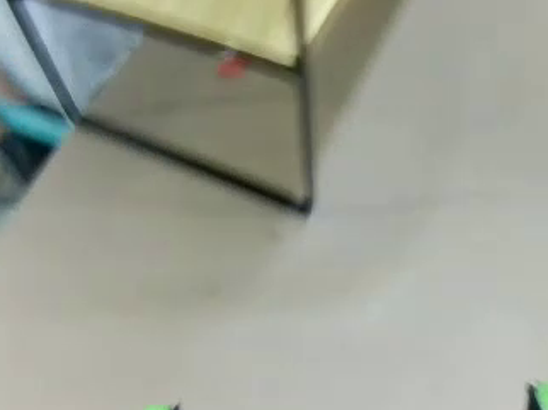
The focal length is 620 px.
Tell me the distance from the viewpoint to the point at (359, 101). Roughly 46.6 cm
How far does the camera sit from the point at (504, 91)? Roughly 46.3 cm
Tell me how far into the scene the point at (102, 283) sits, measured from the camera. Roughly 41.2 cm
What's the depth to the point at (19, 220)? Roughly 44.1 cm
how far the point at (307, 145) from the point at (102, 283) Roughly 17.4 cm
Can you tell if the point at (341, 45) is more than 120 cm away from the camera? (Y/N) N
